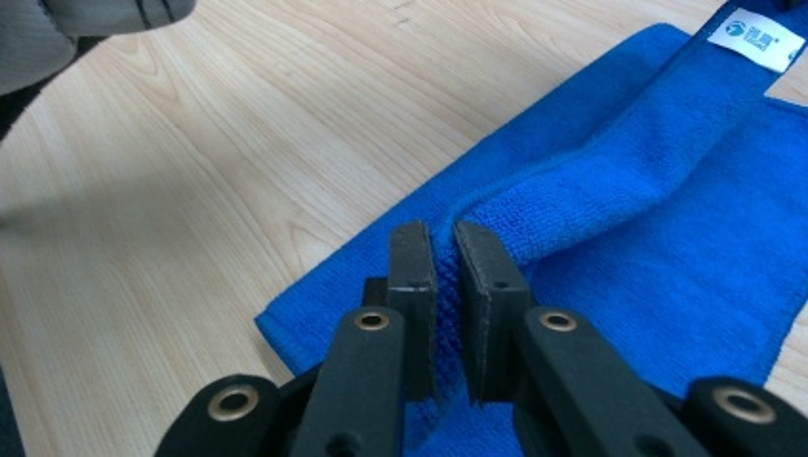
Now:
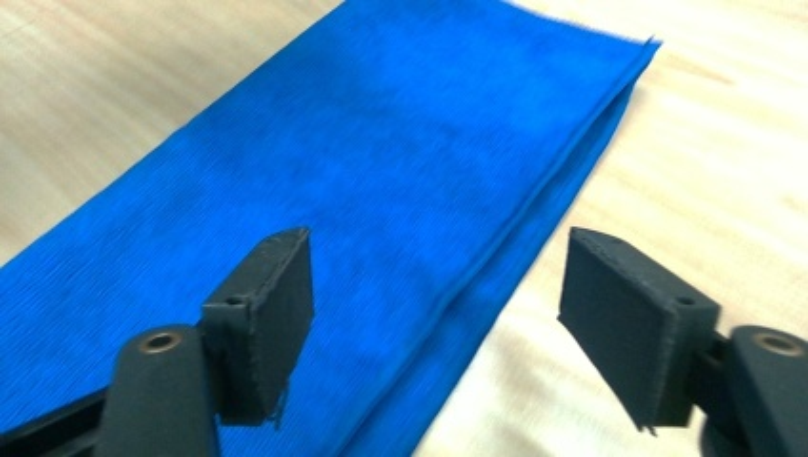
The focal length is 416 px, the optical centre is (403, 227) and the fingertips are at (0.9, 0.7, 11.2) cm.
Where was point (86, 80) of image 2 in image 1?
[376, 90]
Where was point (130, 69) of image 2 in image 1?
[410, 86]
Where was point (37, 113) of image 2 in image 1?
[344, 112]
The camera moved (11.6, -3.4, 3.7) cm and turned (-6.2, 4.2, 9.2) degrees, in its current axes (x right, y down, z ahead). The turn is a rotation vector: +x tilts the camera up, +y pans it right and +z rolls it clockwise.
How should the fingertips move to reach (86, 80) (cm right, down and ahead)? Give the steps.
Match in image 1: (376, 90)
Lens distortion: small
Corrected for the turn = (376, 90) rotated by (6.2, -4.2, -9.2) degrees = (317, 46)
Shift in x = 317 - 86 = 231 px
Pixels from centre = 317 - 403 = -86 px
Depth = (focal length * move right - pixels from centre * move ahead) / shift = (416 * 11.6 - (-86) * 3.7) / 231 = (4825.6 - (-318.2)) / 231 = 5143.8 / 231 = 22.3 cm
Right of the camera ≈ -17.2 cm
Down from the camera ≈ -8.0 cm
Offset = (right, down, depth) - fingertips = (-17.2, -8.0, 22.3) - (0.9, 0.7, 11.2) = (-18.1, -8.7, 11.1) cm
Between the fingers? no
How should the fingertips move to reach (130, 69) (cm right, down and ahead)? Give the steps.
Match in image 1: (410, 86)
Lens distortion: small
Corrected for the turn = (410, 86) rotated by (6.2, -4.2, -9.2) degrees = (352, 37)
Shift in x = 352 - 130 = 222 px
Pixels from centre = 352 - 403 = -51 px
Depth = (focal length * move right - pixels from centre * move ahead) / shift = (416 * 11.6 - (-51) * 3.7) / 222 = (4825.6 - (-188.7)) / 222 = 5014.3 / 222 = 22.6 cm
Right of the camera ≈ -15.0 cm
Down from the camera ≈ -8.7 cm
Offset = (right, down, depth) - fingertips = (-15.0, -8.7, 22.6) - (0.9, 0.7, 11.2) = (-15.9, -9.4, 11.4) cm
Between the fingers? no
